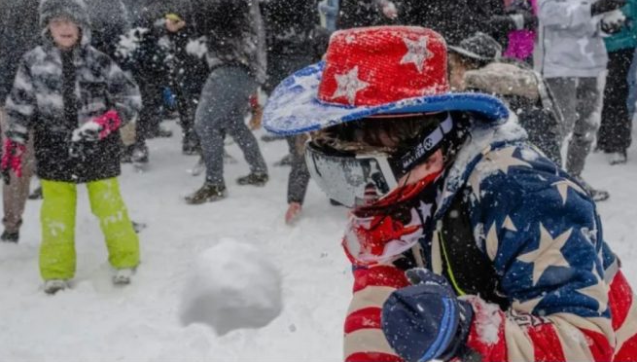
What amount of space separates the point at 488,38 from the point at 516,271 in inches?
79.6

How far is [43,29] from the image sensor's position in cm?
350

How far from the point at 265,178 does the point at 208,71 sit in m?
1.07

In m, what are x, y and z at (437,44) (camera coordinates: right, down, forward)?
(0.22, -0.25, 1.28)

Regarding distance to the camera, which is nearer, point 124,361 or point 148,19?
point 124,361

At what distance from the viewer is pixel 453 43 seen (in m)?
3.93

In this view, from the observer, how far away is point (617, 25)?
419cm

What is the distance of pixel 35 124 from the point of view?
351cm

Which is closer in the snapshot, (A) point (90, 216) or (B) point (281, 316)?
(B) point (281, 316)

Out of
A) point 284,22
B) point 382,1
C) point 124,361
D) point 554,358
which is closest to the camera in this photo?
point 554,358

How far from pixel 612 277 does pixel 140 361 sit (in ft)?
7.24

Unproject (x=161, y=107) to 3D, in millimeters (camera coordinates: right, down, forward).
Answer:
(-1421, -667, 6385)

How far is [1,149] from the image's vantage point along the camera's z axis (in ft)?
17.2

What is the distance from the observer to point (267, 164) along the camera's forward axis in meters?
5.52

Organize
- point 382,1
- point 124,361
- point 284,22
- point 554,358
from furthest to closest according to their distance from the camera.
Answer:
1. point 284,22
2. point 382,1
3. point 124,361
4. point 554,358

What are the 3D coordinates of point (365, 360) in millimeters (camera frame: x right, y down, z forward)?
(95, 364, 1429)

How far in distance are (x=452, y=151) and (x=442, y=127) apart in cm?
5

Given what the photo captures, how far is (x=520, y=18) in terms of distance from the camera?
4512 millimetres

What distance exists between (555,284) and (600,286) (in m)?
0.08

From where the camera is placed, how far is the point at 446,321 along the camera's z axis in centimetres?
105

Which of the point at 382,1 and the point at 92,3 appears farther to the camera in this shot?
the point at 92,3

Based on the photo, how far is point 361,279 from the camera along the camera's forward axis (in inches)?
59.8

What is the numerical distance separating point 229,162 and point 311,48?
1285 mm
